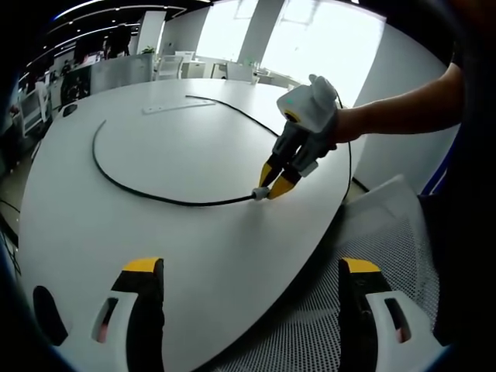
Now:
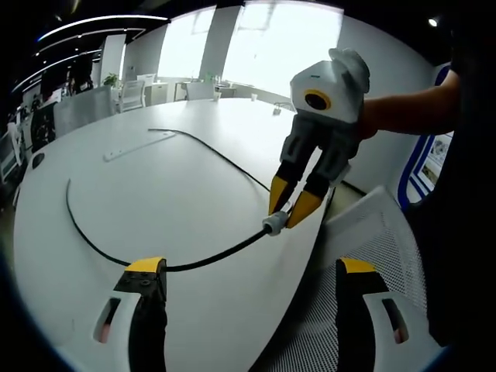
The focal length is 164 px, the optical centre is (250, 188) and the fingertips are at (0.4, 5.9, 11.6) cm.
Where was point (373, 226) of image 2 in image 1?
[391, 213]
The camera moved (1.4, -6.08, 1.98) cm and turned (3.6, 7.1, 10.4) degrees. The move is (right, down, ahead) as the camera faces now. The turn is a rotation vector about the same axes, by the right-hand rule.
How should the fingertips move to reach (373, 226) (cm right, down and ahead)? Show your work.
In image 1: (391, 213)
Lens distortion: too large to triangulate
Depth by eye: about 22.8 cm
Right of the camera: about 22.1 cm
Down from the camera: about 6.9 cm
Offset = (right, down, depth) - fingertips = (22.1, 6.9, 22.8) - (0.4, 5.9, 11.6) = (21.7, 1.0, 11.2) cm
Between the fingers? no
